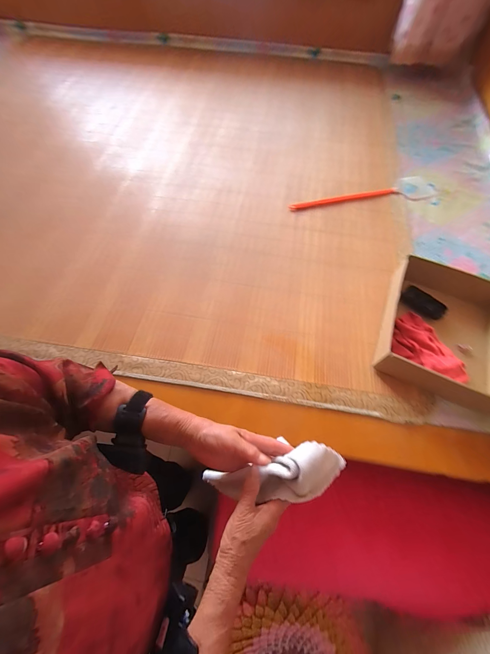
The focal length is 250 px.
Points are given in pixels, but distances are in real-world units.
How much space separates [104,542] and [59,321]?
56.2 cm

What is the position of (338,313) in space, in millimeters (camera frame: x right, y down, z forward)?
(244, -32, 636)

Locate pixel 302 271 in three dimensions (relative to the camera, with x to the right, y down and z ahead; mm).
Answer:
(166, -156, 707)

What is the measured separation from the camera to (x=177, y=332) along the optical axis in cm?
61.6

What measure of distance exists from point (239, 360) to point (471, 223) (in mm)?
845

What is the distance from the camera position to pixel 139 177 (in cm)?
91.4

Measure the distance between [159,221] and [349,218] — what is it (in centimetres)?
59.6

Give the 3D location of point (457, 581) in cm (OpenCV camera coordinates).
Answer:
(42.5, 50.8, 46.6)

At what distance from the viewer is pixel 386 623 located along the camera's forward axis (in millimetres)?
554

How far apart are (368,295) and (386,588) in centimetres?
67.8

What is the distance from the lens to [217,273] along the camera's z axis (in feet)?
2.321

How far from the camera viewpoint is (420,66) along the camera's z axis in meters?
1.100

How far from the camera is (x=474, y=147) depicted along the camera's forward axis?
0.926m

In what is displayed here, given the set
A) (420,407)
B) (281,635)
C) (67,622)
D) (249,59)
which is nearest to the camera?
(67,622)

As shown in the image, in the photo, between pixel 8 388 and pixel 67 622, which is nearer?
pixel 67 622

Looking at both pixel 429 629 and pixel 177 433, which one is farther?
pixel 429 629

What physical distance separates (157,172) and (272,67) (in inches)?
38.44

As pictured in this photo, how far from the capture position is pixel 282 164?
90.3 centimetres

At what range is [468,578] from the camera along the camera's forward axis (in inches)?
18.00

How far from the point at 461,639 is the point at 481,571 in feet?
0.530

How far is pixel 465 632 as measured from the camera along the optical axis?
18.51 inches

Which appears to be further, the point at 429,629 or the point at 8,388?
the point at 429,629

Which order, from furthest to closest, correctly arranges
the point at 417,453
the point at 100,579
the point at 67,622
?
the point at 417,453
the point at 100,579
the point at 67,622
